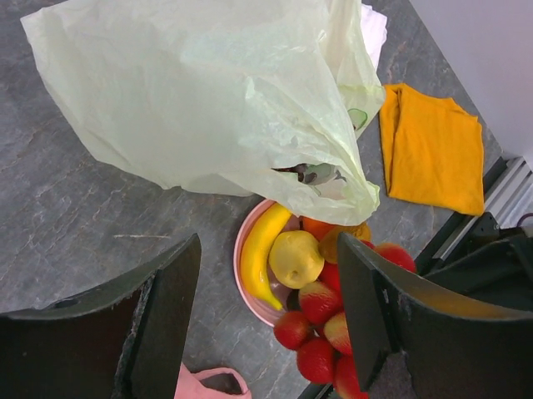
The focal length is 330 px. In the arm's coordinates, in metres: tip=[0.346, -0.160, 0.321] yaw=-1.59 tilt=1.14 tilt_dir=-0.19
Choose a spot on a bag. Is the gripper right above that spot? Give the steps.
Bag: pixel (202, 96)
Where the gripper would land: (188, 263)
Offset right in the image ≈ -0.023 m (measured in the arm's xy plane; from this camera angle, the point appears right of the landing spot)
Offset up in the image ≈ 0.106 m
Image right, in the arm's axes = (cos(yaw), sin(yaw)) = (cos(-1.59), sin(-1.59)) = (-0.019, -1.000)
Image up, in the arm's axes = (-sin(yaw), cos(yaw)) = (1.000, -0.019)
Move = offset right * image right + offset up * image up = -0.023 * (-0.019, -1.000) + 0.106 * (1.000, -0.019) = (0.106, 0.021) m
Goal = tip + move = (0.346, -0.160) + (0.106, 0.021) = (0.452, -0.139) m
Distance to move = sqrt(0.106^2 + 0.021^2) = 0.108 m
Lined up (within 0.02 m)? 0.108 >= 0.02, so no
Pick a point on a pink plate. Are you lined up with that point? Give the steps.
Pink plate: pixel (261, 309)
Where the gripper would land: (188, 263)
Offset right in the image ≈ 0.098 m
Offset up in the image ≈ -0.060 m
Image right, in the arm's axes = (cos(yaw), sin(yaw)) = (cos(-1.59), sin(-1.59)) = (-0.019, -1.000)
Image up, in the arm's axes = (-sin(yaw), cos(yaw)) = (1.000, -0.019)
Move = offset right * image right + offset up * image up = 0.098 * (-0.019, -1.000) + (-0.060) * (1.000, -0.019) = (-0.062, -0.097) m
Goal = tip + move = (0.346, -0.160) + (-0.062, -0.097) = (0.284, -0.257) m
Distance to move = sqrt((-0.062)^2 + (-0.097)^2) = 0.115 m
Lined up (within 0.02 m)? 0.115 >= 0.02, so no
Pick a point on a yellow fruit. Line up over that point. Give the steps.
Yellow fruit: pixel (295, 258)
Where the gripper would land: (188, 263)
Offset right in the image ≈ 0.126 m
Offset up in the image ≈ 0.006 m
Image right, in the arm's axes = (cos(yaw), sin(yaw)) = (cos(-1.59), sin(-1.59)) = (-0.019, -1.000)
Image up, in the arm's axes = (-sin(yaw), cos(yaw)) = (1.000, -0.019)
Move = offset right * image right + offset up * image up = 0.126 * (-0.019, -1.000) + 0.006 * (1.000, -0.019) = (0.004, -0.126) m
Goal = tip + move = (0.346, -0.160) + (0.004, -0.126) = (0.350, -0.286) m
Distance to move = sqrt(0.004^2 + (-0.126)^2) = 0.126 m
Lined up to begin with (within 0.02 m)? 0.126 >= 0.02, so no
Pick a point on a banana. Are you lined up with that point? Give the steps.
Banana: pixel (272, 220)
Where the gripper would land: (188, 263)
Offset right in the image ≈ 0.108 m
Offset up in the image ≈ 0.058 m
Image right, in the arm's axes = (cos(yaw), sin(yaw)) = (cos(-1.59), sin(-1.59)) = (-0.019, -1.000)
Image up, in the arm's axes = (-sin(yaw), cos(yaw)) = (1.000, -0.019)
Move = offset right * image right + offset up * image up = 0.108 * (-0.019, -1.000) + 0.058 * (1.000, -0.019) = (0.056, -0.109) m
Goal = tip + move = (0.346, -0.160) + (0.056, -0.109) = (0.402, -0.269) m
Distance to move = sqrt(0.056^2 + (-0.109)^2) = 0.123 m
Lined up (within 0.02 m)? 0.123 >= 0.02, so no
